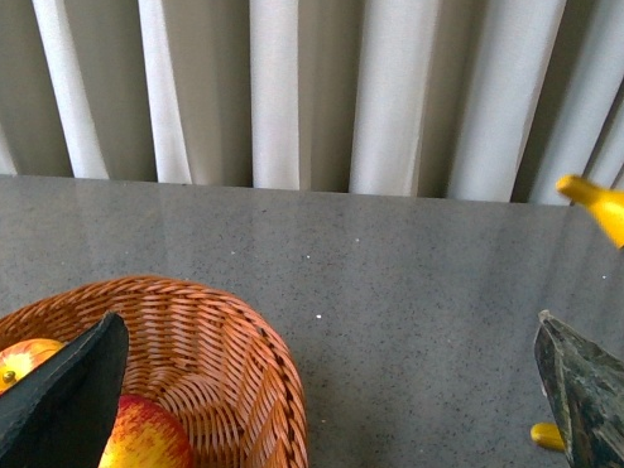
I want to know how far the point at column 162, row 20 is from the camera.

around 54.3 cm

What's the length of the vector from the point at column 149, row 351 to the point at column 162, row 20?

around 36.4 cm

Give me the depth of the point at column 210, row 350.

around 38.1 cm

Guess how far the point at column 96, row 112 is from the lens.

around 63.0 cm

